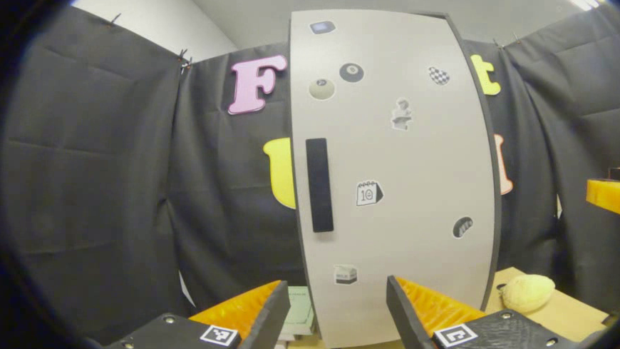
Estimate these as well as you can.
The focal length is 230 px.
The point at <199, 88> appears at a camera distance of 1027 mm.
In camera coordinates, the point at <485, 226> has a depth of 292 mm.
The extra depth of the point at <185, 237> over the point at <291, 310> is 331 mm.
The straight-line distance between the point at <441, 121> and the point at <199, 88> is 1153 mm.
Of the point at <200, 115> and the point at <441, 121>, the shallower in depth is the point at <441, 121>.
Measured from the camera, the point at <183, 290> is 897 mm away.
